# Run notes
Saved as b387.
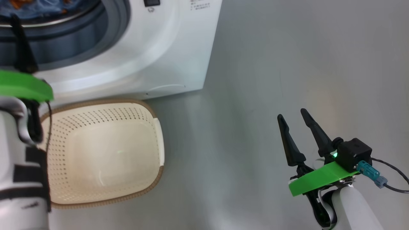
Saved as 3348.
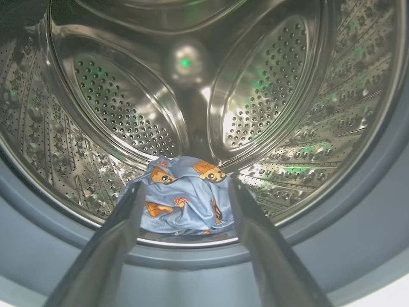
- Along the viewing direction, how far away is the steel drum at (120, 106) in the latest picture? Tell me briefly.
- Close to 44.2 centimetres.
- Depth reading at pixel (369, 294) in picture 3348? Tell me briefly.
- Approximately 15.3 centimetres.
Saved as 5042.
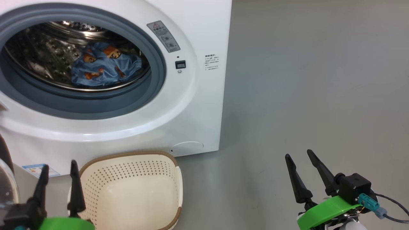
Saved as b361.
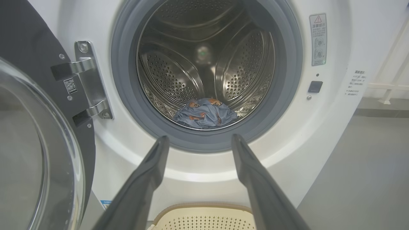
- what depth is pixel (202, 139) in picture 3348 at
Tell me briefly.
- Maybe 48.1 centimetres.
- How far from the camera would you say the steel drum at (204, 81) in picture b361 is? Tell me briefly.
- 66.3 centimetres.
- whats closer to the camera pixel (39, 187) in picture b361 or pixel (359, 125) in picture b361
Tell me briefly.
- Pixel (39, 187) in picture b361 is nearer.
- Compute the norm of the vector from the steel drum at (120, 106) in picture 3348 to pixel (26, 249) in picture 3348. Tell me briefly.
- Approximately 35.2 centimetres.
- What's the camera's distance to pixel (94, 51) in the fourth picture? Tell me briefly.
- I'd estimate 25.0 centimetres.
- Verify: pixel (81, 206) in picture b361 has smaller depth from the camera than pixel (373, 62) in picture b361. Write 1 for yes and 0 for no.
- 1
